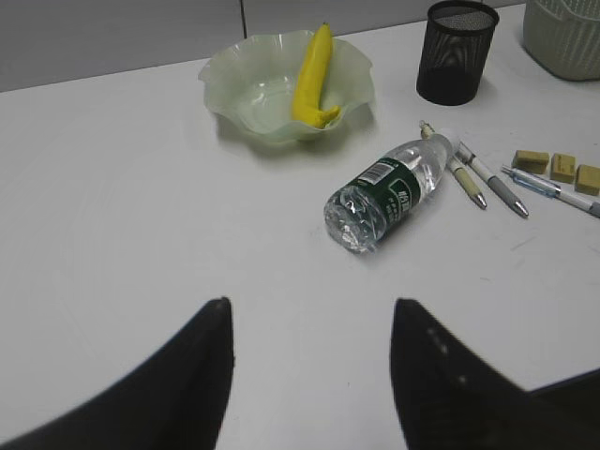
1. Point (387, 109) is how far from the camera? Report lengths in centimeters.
Looking through the camera, point (387, 109) is about 59.4 cm away.
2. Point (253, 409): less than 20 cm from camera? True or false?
False.
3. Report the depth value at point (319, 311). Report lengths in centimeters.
The range from the camera to point (319, 311) is 39.7 cm.
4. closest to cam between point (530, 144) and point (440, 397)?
Of point (530, 144) and point (440, 397), nearest the camera position is point (440, 397).
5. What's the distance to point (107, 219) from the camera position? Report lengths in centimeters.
Point (107, 219) sits 47.9 cm from the camera.
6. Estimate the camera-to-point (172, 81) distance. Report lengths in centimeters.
Point (172, 81) is at a depth of 65.9 cm.
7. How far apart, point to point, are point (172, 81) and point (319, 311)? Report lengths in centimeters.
The straight-line distance between point (172, 81) and point (319, 311) is 42.5 cm.
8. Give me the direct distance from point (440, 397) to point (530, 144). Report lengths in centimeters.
Point (440, 397) and point (530, 144) are 52.4 cm apart.
